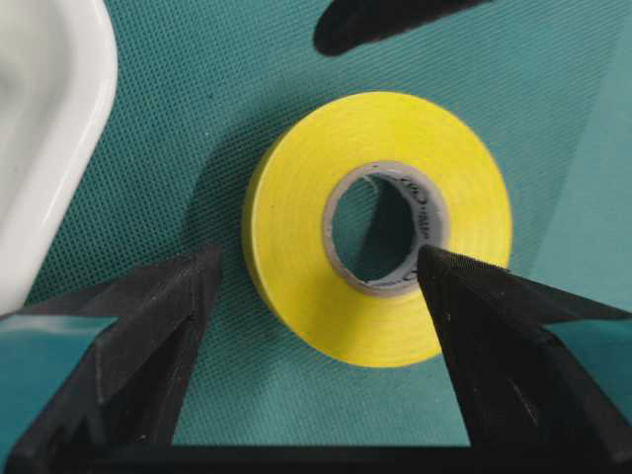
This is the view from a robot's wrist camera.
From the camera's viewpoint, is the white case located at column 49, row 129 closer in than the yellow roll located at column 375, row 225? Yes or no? Yes
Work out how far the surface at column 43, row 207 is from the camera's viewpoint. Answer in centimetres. Looks like 12.4 centimetres.
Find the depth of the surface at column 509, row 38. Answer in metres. The surface at column 509, row 38 sits about 0.193 metres away.
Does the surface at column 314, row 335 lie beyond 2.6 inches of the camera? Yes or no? Yes
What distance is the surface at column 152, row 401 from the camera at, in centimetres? 12.9 centimetres or so.
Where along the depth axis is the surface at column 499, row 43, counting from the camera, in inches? The camera is 7.6 inches from the surface at column 499, row 43.
